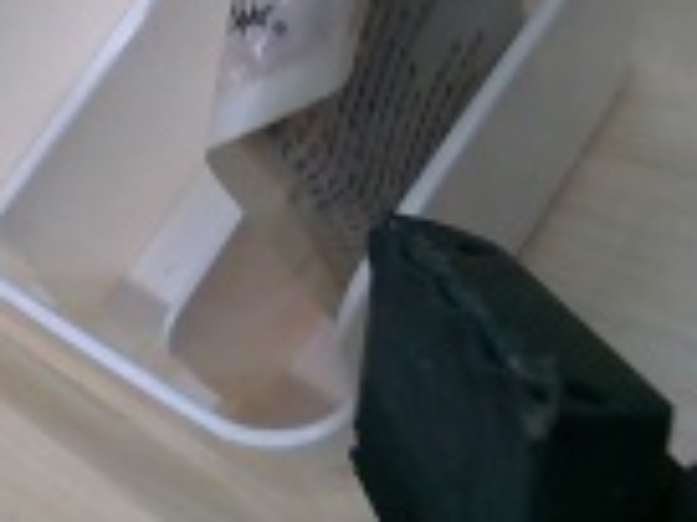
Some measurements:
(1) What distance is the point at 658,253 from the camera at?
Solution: 26.4 centimeters.
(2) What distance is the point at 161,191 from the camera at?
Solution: 27.8 centimeters.
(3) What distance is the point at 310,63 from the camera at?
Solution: 13.5 centimeters.
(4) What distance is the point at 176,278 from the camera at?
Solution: 28.2 centimeters.
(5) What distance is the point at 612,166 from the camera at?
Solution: 27.4 centimeters.
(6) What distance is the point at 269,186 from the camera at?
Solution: 16.0 centimeters.
